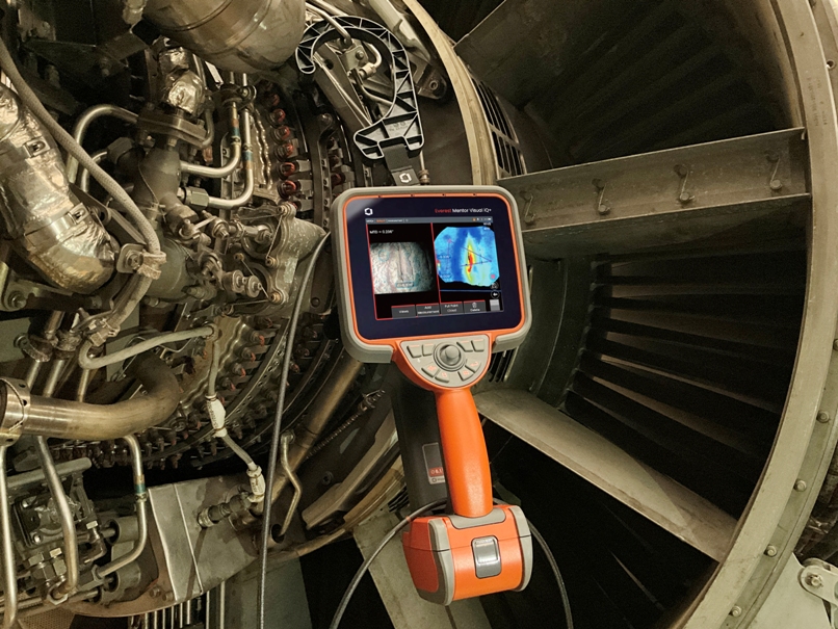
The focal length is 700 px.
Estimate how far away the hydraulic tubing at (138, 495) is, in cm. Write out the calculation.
Edges: (132, 434), (104, 577)
Physical size ≈ 19.3 cm
Apparent size = √((132 − 104)² + (577 − 434)²) = 146 px
Depth = focal length × physical size ÷ apparent size = 700 × 19.3 ÷ 146 = 92.5 cm
